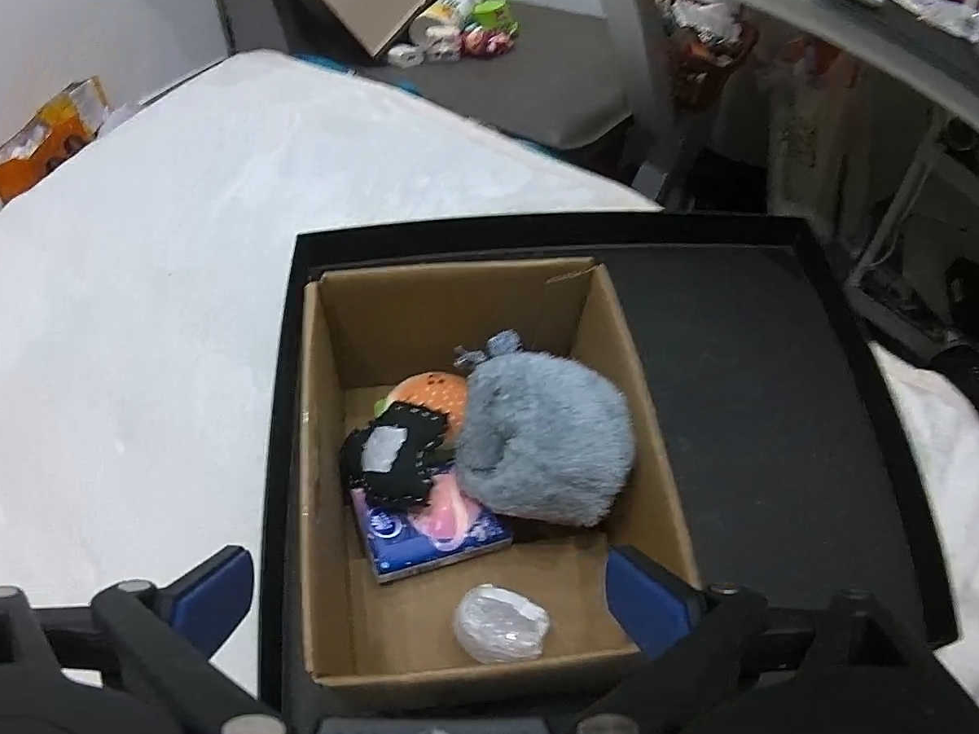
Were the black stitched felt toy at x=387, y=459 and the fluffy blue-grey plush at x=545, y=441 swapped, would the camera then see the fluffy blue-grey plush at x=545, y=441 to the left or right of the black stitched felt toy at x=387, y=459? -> left
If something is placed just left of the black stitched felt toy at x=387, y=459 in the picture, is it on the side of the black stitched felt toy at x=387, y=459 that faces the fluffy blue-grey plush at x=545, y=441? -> no
